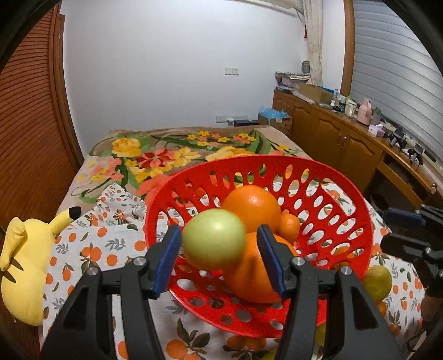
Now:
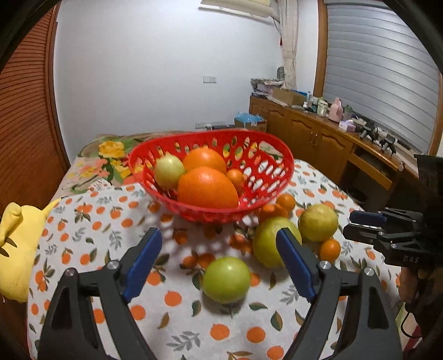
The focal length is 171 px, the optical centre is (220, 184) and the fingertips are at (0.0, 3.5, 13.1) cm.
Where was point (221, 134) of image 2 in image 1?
[271, 160]
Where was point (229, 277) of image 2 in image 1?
out of view
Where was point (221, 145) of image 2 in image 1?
[272, 176]
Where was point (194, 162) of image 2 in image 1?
[240, 207]
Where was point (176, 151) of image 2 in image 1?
[212, 184]
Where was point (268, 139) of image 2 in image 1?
[331, 174]
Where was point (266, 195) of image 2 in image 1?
[329, 257]
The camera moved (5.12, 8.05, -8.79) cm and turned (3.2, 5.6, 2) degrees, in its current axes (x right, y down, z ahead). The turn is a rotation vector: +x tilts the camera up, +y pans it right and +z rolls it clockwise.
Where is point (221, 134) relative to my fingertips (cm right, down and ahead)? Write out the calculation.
Match in image 1: (271, 160)
Lens distortion: small
Without the rotation = (271, 160) rotated by (-3.2, -5.6, -2) degrees = (252, 169)
Parallax in y = 169 − 134 = 35 px
Pixels from centre = 169 − 184 = -15 px
Depth = (focal length × move down − pixels from centre × move ahead) / parallax = (171 × 8.05 − (-15) × (-8.79)) / 35 = (1376.55 − 131.85) / 35 = 1244.7 / 35 = 35.6 cm
Right of the camera ≈ 0.3 cm
Down from the camera ≈ -10.7 cm
Offset = (right, down, depth) − fingertips = (0.3, -10.7, 35.6) − (0.0, 3.5, 13.1) = (0.3, -14.2, 22.5) cm
Would closing now pinch that exact spot? no
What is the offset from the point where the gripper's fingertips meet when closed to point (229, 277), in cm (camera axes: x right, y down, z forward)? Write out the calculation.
Match in image 1: out of view, so can't triangulate
Depth by eye ≈ 14.7 cm
Right of the camera ≈ 0.9 cm
Down from the camera ≈ 9.1 cm
Offset = (right, down, depth) − fingertips = (0.9, 9.1, 14.7) − (0.0, 3.5, 13.1) = (0.9, 5.6, 1.6) cm
Would closing now pinch that exact spot? no
